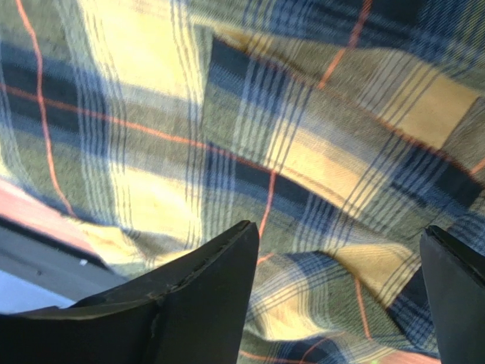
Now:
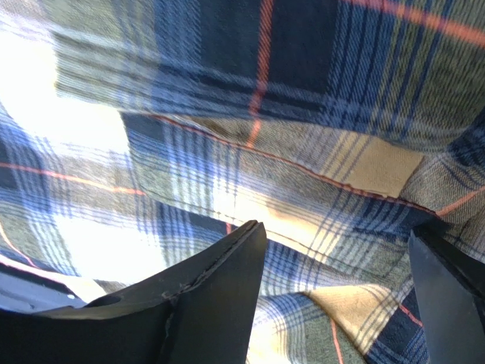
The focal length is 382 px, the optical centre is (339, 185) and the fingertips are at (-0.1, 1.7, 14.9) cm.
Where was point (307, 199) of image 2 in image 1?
[359, 143]
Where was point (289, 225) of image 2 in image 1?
[334, 175]
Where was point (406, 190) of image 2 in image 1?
[450, 140]
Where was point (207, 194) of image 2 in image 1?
[265, 137]
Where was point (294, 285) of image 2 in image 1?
[325, 241]
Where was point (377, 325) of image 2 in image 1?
[401, 280]
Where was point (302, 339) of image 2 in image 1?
[325, 297]
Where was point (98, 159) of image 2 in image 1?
[162, 106]
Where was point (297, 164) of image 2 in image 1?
[360, 106]
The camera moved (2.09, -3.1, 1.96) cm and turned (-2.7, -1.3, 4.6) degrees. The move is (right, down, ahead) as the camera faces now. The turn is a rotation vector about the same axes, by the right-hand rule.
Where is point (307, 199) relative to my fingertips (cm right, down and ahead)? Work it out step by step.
Match in image 1: (359, 143)
Lens distortion: small
Corrected for the turn = (359, 143) rotated by (2.7, 1.3, -4.6) degrees = (364, 123)
Parallax in y = 123 - 199 = -76 px
Pixels from centre = 123 - 185 = -62 px
Depth = (focal length × move down - pixels from centre × move ahead) / parallax = (382 × (-3.1) - (-62) × 1.96) / (-76) = (-1184.2 - (-121.52)) / (-76) = -1062.68 / (-76) = 14.0 cm
Right of the camera = (x - centre x) × depth / focal length = (307 - 339) × 14.0 / 382 = -1.2 cm
Down from the camera = (y - centre y) × depth / focal length = (199 - 185) × 14.0 / 382 = 0.5 cm
Offset = (right, down, depth) - fingertips = (-1.2, 0.5, 14.0) - (-0.1, 1.7, 14.9) = (-1.1, -1.2, -0.9) cm
Would closing now pinch that exact spot? maybe
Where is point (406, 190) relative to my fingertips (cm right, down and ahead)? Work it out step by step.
Match in image 1: (450, 140)
Lens distortion: small
Corrected for the turn = (450, 140) rotated by (2.7, 1.3, -4.6) degrees = (456, 112)
Parallax in y = 112 - 190 = -78 px
Pixels from centre = 112 - 185 = -73 px
Depth = (focal length × move down - pixels from centre × move ahead) / parallax = (382 × (-3.1) - (-73) × 1.96) / (-78) = (-1184.2 - (-143.08)) / (-78) = -1041.12 / (-78) = 13.3 cm
Right of the camera = (x - centre x) × depth / focal length = (406 - 339) × 13.3 / 382 = 2.3 cm
Down from the camera = (y - centre y) × depth / focal length = (190 - 185) × 13.3 / 382 = 0.2 cm
Offset = (right, down, depth) - fingertips = (2.3, 0.2, 13.3) - (-0.1, 1.7, 14.9) = (2.4, -1.5, -1.6) cm
Would closing now pinch that exact spot? no
